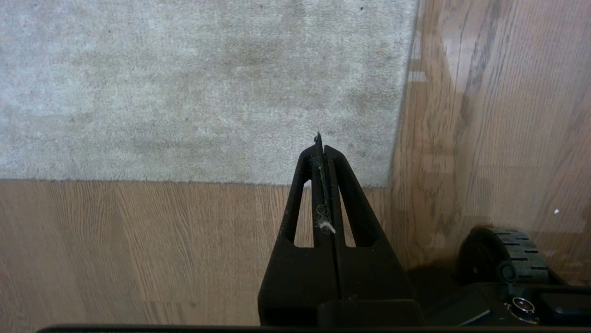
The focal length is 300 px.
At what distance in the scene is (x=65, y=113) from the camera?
476 millimetres

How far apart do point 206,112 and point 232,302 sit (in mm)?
399

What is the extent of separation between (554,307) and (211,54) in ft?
1.760

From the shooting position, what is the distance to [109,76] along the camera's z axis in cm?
44.9

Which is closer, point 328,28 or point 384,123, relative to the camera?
point 328,28

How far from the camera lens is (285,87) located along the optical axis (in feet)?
1.474

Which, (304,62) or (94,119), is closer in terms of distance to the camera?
(304,62)

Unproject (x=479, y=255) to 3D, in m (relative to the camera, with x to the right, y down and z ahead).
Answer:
(0.307, 0.136, 0.489)

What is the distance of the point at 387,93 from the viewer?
0.447 meters

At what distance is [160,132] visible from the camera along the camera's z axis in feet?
1.573

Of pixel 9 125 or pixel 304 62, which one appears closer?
pixel 304 62

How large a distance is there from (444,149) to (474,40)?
16.7cm

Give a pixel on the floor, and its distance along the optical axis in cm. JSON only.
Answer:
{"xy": [116, 254], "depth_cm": 59.3}

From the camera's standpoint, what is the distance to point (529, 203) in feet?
1.711

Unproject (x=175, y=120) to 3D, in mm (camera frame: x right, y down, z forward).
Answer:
(-189, -85, 471)

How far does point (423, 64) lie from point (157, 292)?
26.08 inches

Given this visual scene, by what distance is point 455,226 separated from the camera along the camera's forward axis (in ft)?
1.784

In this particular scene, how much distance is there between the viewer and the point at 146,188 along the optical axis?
52.8 centimetres
